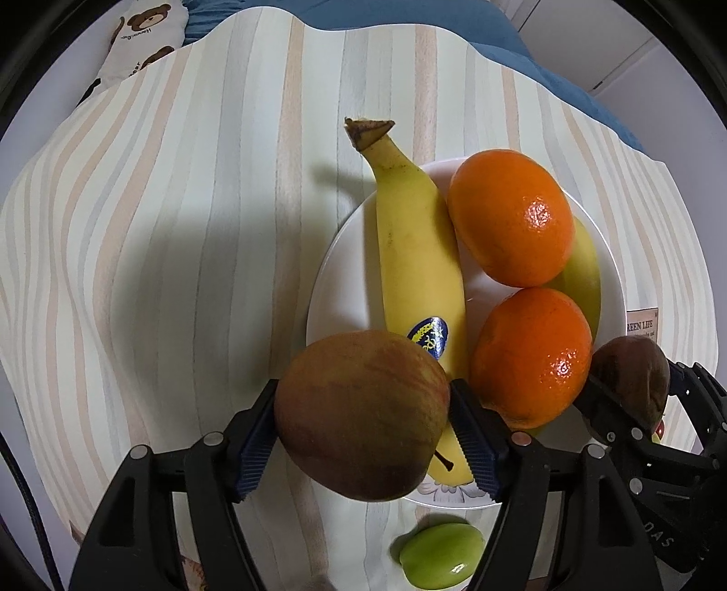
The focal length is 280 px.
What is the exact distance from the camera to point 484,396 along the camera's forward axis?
0.328ft

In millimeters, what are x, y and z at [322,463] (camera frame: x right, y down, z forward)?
(-13, 47, 74)

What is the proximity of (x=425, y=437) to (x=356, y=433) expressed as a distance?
0.020 m

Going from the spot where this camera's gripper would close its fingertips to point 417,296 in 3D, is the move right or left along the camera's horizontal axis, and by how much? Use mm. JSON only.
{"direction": "right", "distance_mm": 21}

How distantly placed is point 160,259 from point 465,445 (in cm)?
13.9

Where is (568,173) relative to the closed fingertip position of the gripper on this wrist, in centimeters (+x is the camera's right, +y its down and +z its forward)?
(13.9, -12.6, 0.6)

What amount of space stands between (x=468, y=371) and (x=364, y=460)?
6.5 cm

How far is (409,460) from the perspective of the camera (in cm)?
7.1

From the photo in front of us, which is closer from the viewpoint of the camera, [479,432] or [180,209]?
[479,432]

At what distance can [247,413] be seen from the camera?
0.274ft

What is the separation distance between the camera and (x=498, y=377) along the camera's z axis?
9.3cm

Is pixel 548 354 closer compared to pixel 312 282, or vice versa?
pixel 548 354

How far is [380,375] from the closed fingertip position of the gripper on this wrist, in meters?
0.057

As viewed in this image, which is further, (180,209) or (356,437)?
(180,209)

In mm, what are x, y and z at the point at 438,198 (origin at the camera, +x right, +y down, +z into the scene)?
(28, -42, 98)

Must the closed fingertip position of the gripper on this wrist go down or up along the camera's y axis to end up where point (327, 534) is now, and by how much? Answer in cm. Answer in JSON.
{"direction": "down", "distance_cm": 9.2}

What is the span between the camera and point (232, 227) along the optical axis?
10.3 centimetres

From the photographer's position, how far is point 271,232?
0.351ft

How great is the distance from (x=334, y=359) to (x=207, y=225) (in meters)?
0.079

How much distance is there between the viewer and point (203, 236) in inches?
3.95

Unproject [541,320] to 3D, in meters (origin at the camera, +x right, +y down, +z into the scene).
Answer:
(0.063, 0.004, 0.086)

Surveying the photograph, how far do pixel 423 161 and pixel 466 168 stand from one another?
0.129 ft

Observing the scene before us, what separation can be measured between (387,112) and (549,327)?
121 mm

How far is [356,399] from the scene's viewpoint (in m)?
0.074

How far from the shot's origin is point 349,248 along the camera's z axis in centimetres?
11.6
